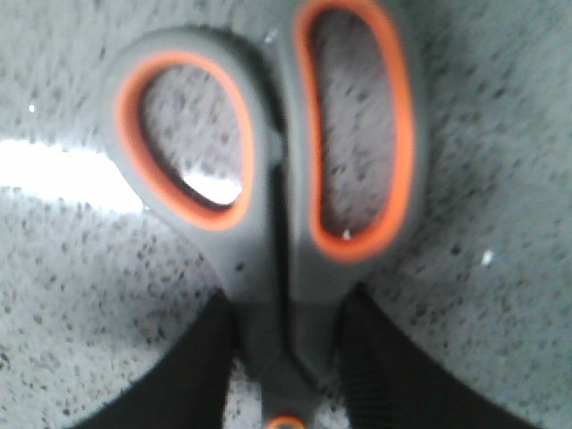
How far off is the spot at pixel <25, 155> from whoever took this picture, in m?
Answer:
It's about 0.115 meters away.
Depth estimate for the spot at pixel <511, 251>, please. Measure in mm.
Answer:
I'd estimate 123 millimeters.
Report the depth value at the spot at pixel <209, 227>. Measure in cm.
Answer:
10.6 centimeters from the camera.
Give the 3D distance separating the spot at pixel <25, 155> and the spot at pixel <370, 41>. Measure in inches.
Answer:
Around 3.7 inches, point to point.
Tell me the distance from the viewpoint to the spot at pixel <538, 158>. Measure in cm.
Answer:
Roughly 11.8 centimeters.
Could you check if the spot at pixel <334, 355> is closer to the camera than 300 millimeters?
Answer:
yes
